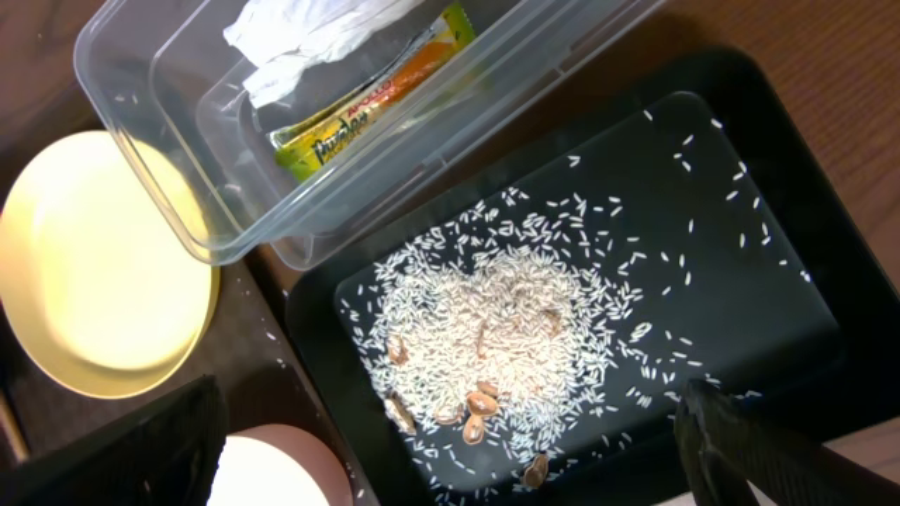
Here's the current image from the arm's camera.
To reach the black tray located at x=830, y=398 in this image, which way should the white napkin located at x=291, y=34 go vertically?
down
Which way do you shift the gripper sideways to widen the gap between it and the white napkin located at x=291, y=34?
right
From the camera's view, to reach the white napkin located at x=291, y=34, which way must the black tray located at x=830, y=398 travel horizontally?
left
